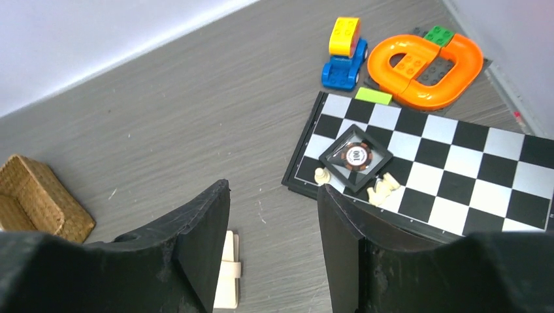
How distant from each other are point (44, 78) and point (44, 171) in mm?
256

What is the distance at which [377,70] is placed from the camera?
434 mm

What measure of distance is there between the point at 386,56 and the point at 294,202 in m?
0.268

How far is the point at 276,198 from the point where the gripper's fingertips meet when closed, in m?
0.295

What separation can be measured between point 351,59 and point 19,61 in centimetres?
72.8

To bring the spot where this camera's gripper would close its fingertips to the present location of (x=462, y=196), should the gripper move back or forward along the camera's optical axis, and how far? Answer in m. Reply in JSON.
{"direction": "forward", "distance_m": 0.182}

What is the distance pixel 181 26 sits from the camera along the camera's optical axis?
639 millimetres

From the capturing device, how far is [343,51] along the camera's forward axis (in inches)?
16.62

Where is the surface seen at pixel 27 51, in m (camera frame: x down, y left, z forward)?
(-0.233, 0.551, 0.613)

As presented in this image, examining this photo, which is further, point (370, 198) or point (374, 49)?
point (374, 49)

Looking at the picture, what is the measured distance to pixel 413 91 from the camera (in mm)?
407

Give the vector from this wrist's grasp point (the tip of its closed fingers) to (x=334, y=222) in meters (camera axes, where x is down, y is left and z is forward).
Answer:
(0.007, -0.023, -0.047)

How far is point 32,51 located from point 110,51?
0.155 m

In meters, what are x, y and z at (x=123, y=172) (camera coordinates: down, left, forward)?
(0.029, 0.306, 0.554)

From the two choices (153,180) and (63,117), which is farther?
(63,117)

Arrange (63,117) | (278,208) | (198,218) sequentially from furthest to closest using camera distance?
1. (63,117)
2. (278,208)
3. (198,218)

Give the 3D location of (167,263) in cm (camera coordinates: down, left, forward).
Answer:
(2.5, 2.6, 6.6)

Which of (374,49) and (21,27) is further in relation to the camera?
(21,27)

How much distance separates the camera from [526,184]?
12.49 inches

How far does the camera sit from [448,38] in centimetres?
41.8

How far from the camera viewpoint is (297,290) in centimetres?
38.7

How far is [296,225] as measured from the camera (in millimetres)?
417

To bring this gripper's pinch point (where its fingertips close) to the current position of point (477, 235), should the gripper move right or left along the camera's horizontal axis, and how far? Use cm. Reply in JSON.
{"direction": "right", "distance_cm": 2.9}

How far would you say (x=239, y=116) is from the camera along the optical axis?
516 millimetres

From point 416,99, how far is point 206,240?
1.285 feet

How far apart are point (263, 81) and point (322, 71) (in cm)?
11.0

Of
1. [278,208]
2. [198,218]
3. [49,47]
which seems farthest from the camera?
[49,47]
